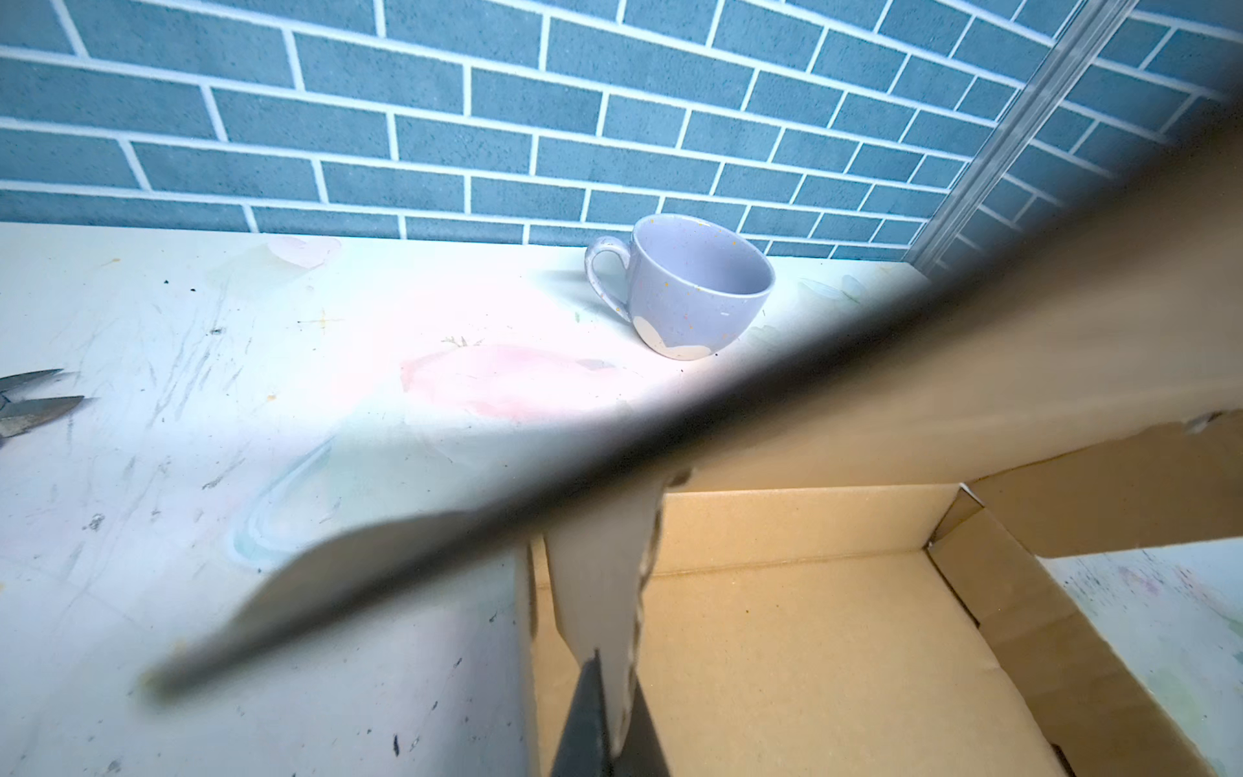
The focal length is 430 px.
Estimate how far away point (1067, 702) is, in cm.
21.6
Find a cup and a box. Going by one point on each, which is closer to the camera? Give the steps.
Cup: pixel (675, 284), depth ≈ 31.8 cm
Box: pixel (822, 662), depth ≈ 22.3 cm
Compare the depths: 22.3 < 31.8
Closer: box
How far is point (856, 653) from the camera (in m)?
0.231
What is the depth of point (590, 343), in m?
0.359
